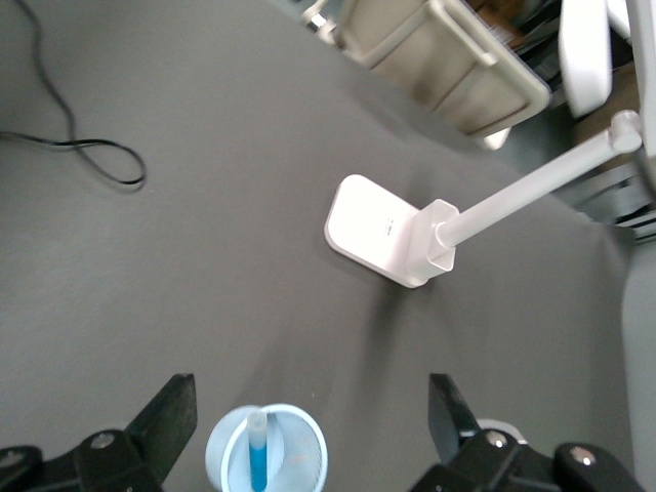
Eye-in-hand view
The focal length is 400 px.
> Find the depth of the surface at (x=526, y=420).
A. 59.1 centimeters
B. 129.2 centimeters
A
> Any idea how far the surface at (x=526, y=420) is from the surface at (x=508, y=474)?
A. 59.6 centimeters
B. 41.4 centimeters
A
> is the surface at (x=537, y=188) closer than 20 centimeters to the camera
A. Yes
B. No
B
